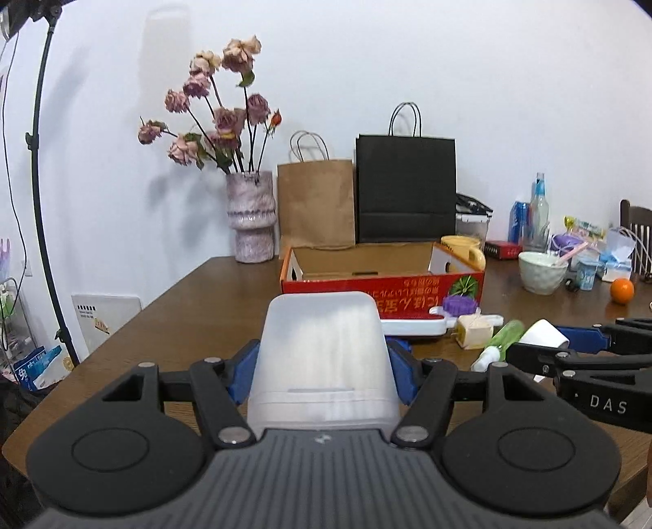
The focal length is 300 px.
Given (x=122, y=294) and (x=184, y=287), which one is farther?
(x=122, y=294)

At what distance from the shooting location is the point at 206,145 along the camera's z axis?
2.256 feet

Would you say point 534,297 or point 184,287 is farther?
point 184,287

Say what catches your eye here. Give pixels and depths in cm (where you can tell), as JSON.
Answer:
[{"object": "frosted plastic container", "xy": [326, 358]}, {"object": "wooden table", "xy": [183, 326], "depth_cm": 45.3}]

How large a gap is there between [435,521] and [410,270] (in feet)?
2.20

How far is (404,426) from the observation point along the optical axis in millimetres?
63

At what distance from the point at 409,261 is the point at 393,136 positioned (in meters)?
0.31

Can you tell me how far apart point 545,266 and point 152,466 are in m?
0.65

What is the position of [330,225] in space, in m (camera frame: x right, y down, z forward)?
(0.016, -0.119, 0.788)

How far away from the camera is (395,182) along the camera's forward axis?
720mm

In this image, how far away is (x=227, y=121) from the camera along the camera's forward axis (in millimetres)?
592

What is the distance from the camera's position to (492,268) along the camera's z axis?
0.70m

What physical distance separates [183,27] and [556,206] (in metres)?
1.40

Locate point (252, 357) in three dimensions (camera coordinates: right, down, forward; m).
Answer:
(-0.031, 0.037, 0.123)

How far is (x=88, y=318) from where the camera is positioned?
1.01m

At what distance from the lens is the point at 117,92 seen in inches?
29.42

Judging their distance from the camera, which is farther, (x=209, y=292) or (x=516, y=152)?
(x=516, y=152)

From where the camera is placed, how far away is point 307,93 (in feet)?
2.48
